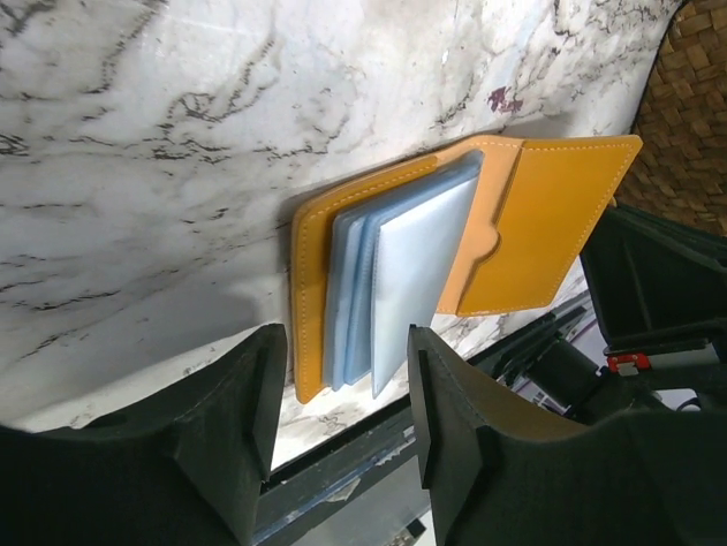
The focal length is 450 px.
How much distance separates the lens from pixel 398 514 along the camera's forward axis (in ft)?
2.144

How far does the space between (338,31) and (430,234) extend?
3.01 inches

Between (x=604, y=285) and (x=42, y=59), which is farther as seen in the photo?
(x=604, y=285)

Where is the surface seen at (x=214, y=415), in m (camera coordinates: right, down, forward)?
(-0.027, 0.026, 0.080)

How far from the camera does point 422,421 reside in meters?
0.117

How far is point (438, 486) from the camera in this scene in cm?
9.4

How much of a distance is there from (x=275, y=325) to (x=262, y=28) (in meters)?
0.082

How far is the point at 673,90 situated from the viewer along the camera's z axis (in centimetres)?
23.8

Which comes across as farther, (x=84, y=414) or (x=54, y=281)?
(x=84, y=414)

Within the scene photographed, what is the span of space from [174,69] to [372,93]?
0.055 meters

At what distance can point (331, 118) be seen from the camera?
120 millimetres

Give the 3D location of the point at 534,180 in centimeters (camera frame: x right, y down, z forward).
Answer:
(6.9, -3.8, 18.3)

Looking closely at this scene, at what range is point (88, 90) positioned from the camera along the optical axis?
80 mm

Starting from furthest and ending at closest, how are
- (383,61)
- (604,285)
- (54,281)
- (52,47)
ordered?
(604,285) > (383,61) > (54,281) > (52,47)

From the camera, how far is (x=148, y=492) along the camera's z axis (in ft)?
0.186

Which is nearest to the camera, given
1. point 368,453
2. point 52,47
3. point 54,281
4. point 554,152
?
point 52,47

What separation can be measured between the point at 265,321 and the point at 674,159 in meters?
0.261

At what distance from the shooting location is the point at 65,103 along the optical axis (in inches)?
3.12

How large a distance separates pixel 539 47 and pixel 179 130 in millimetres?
132

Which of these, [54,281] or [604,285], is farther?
[604,285]

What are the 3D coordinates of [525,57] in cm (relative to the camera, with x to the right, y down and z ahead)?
(5.8, -7.7, 16.0)

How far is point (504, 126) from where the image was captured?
180mm

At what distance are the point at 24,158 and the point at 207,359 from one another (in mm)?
86
